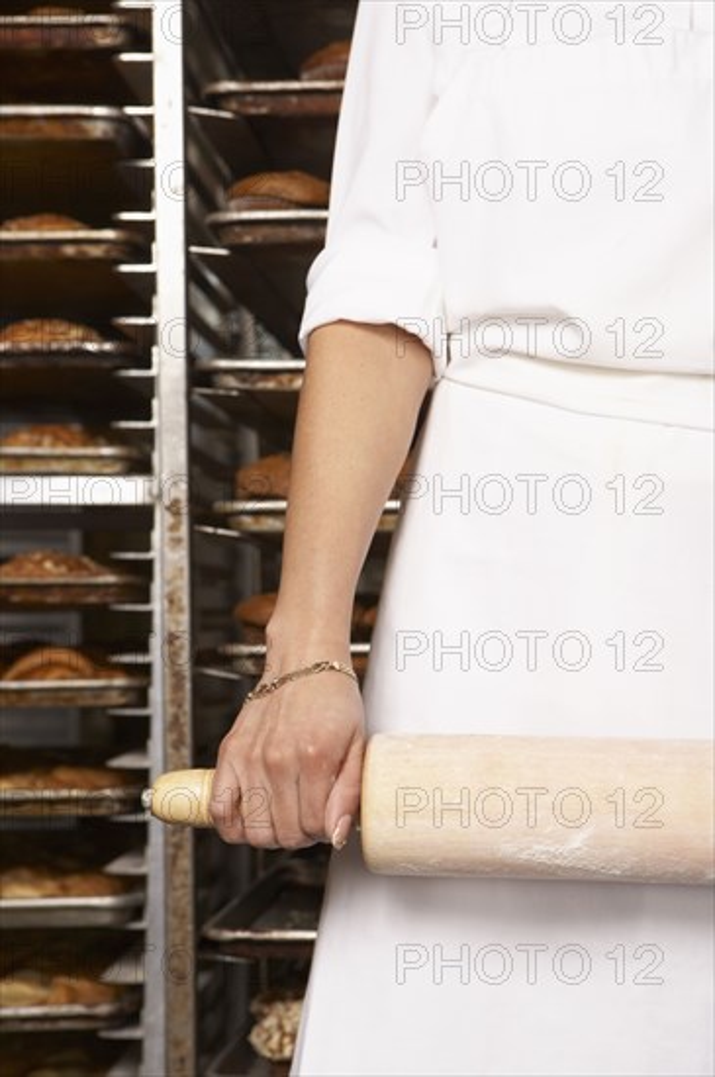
Estimate the physical length of the gold chain bracelet at (298, 674) from the picture.
Answer:
0.07 metres.
Given the wooden rolling pin at (518, 805) and the baking tray at (277, 515), return the one farther from the camera.
Answer:
The baking tray.
How far back from the lens is the round bread roll at (279, 192)?
Answer:
2.62 metres.
So how far away from us is the gold chain bracelet at (298, 674) in this picture?
Answer:
1.56 metres.
